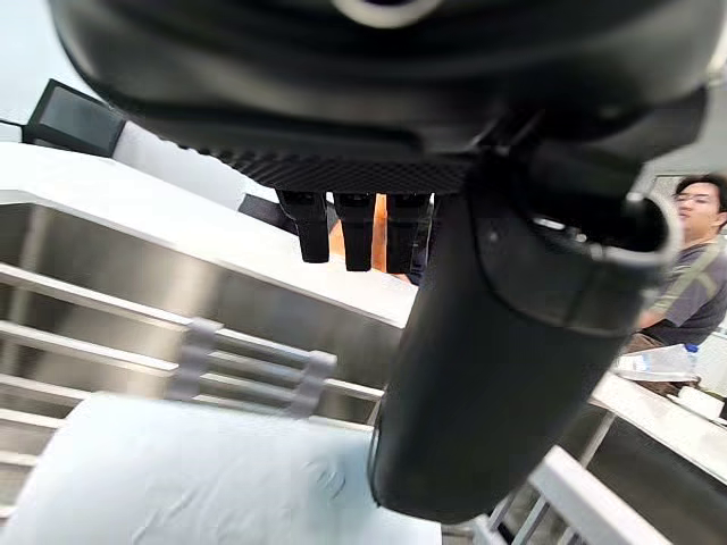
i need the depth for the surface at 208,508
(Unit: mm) Around 107 mm.
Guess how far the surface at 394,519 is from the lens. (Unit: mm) Close to 118 mm.
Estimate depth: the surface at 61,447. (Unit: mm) Roughly 105 mm from the viewpoint.
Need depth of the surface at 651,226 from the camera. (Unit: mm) Depth: 50 mm.
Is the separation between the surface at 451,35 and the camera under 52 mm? Yes.
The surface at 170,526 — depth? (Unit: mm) Roughly 98 mm from the viewpoint.
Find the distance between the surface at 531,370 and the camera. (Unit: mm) About 51 mm.
